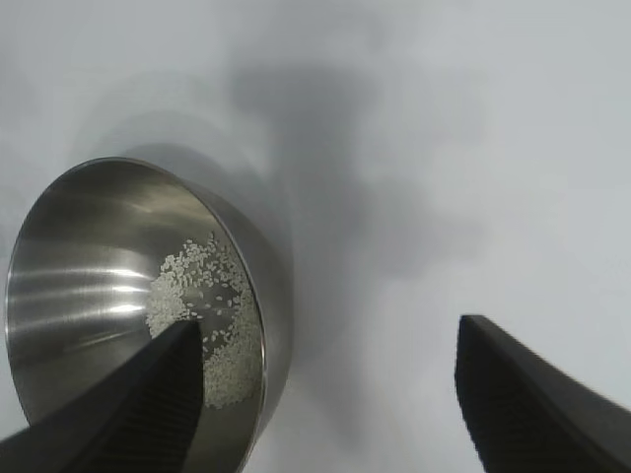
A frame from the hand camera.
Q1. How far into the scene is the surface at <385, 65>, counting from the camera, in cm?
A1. 27.8

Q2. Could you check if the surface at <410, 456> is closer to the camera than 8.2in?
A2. no

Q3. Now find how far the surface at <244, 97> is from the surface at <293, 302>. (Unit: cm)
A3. 12.9

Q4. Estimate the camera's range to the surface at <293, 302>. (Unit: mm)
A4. 295

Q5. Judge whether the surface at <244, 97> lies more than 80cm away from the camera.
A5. no

